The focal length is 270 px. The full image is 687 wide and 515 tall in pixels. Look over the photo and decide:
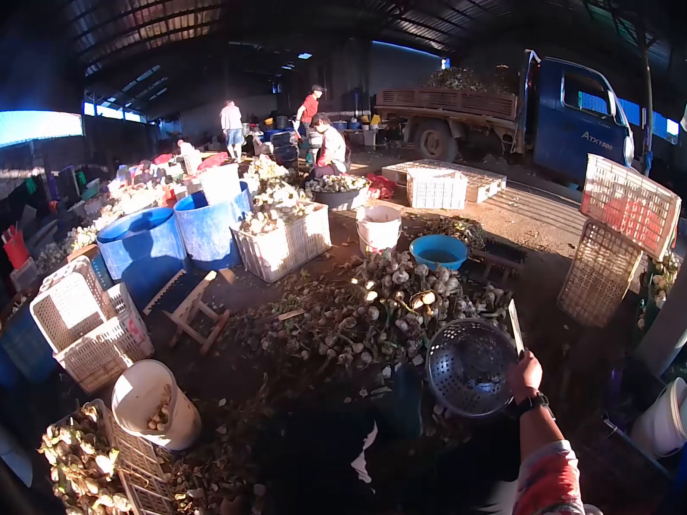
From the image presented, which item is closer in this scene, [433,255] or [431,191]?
[433,255]

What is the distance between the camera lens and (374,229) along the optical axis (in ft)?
5.073

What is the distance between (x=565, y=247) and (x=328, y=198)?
84.17 inches

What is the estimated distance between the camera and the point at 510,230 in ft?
6.483

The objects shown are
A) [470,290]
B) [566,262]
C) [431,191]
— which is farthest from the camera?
[431,191]

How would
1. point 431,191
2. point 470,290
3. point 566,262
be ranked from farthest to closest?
point 431,191 > point 566,262 > point 470,290

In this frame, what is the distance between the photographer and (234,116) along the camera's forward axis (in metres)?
6.028

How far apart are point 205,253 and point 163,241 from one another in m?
0.346

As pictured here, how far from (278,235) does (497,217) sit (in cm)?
201.5

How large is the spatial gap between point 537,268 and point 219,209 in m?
2.083

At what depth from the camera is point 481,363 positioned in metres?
0.623

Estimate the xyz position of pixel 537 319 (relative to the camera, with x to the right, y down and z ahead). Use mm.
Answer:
(957, 305, 1027)

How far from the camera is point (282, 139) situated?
377.7 cm

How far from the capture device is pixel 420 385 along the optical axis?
744 millimetres

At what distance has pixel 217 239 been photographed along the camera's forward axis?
5.221 ft

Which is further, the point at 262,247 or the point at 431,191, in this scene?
the point at 431,191

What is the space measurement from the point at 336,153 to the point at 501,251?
7.402 ft

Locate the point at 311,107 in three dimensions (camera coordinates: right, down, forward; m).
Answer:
(-0.588, -2.708, 4.226)

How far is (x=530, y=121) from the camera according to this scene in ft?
7.338

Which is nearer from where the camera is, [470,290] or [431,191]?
[470,290]

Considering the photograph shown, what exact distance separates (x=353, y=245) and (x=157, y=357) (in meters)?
1.388

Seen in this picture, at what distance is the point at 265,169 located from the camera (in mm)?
3139

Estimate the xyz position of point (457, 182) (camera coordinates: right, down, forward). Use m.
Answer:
(1.099, -0.725, 2.324)
